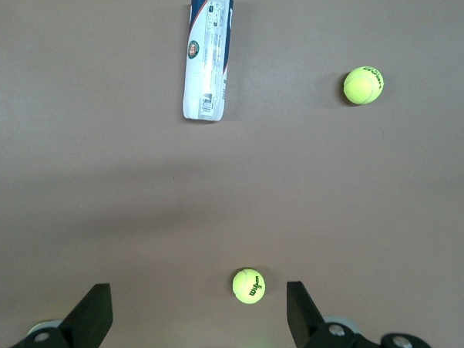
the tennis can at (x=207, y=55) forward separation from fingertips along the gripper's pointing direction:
0.372 metres
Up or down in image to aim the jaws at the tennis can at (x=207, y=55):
up
